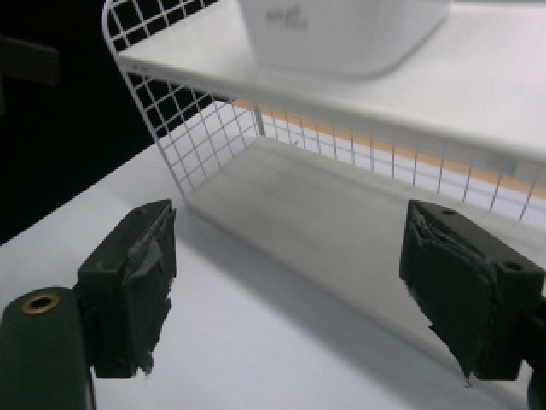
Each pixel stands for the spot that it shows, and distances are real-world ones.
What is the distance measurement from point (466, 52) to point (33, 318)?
0.795ft

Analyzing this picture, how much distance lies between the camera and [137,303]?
0.236ft

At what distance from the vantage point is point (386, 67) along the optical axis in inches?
8.41

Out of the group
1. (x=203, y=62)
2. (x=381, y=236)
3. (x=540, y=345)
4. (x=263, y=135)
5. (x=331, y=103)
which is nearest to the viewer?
(x=540, y=345)

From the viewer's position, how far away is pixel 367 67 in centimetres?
20.8

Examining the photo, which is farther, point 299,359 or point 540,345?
point 299,359

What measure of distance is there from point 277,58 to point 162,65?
0.351 feet

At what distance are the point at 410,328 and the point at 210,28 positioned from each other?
0.31m

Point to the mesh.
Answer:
(186, 128)

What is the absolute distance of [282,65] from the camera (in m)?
0.24

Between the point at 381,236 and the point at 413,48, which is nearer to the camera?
the point at 413,48

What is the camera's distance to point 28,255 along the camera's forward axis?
0.48m

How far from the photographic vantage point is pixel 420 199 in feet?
1.28

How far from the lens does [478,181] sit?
1.300 feet

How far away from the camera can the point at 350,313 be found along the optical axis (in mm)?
333

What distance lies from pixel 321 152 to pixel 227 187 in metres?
0.13

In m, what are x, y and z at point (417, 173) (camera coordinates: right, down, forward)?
(0.160, -0.035, 0.420)

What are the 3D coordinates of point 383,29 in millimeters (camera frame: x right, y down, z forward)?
(57, -91, 194)
